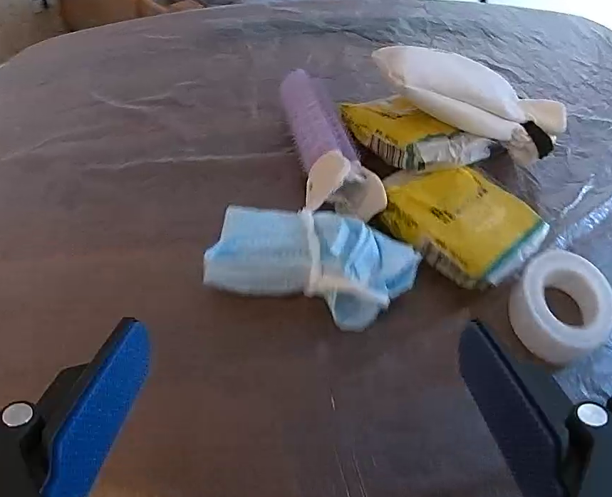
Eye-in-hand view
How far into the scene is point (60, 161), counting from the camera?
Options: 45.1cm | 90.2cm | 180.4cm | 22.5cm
22.5cm

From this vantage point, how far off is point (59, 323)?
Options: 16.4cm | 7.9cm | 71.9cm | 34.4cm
16.4cm

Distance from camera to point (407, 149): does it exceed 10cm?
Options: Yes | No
Yes

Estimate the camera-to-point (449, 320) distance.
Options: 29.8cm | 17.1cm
17.1cm

